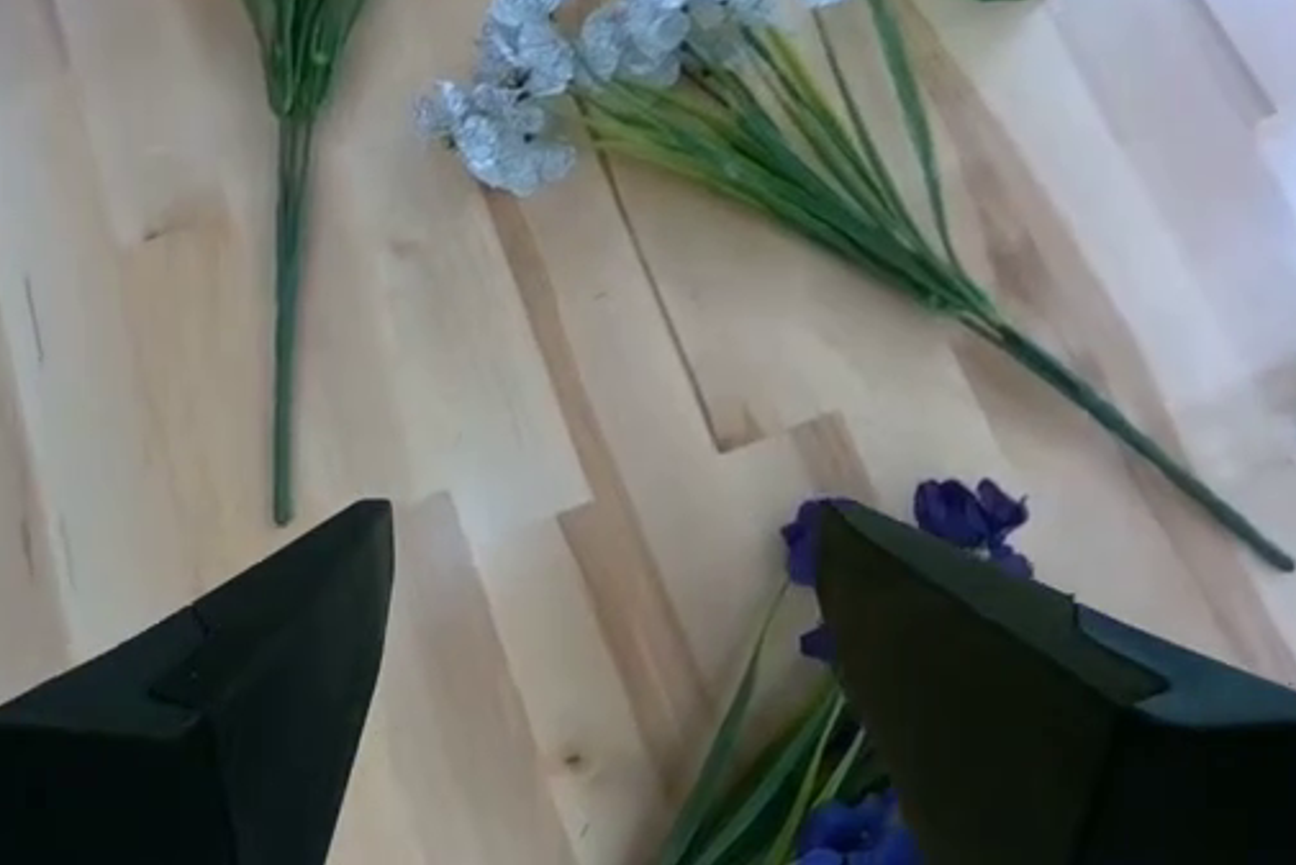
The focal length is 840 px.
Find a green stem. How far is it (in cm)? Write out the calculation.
Pixel: (997, 332)
Opposite edges: (986, 321), (1294, 565)
Size in the image = sqrt((1294 - 986)**2 + (565 - 321)**2) = 393 px
True size ~ 12.2 cm
Depth = focal length * true size / size in the image = 840 * 12.2 / 393 = 26.1 cm
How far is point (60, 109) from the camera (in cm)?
31.2
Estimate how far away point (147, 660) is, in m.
0.064
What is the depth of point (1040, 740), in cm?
6.6
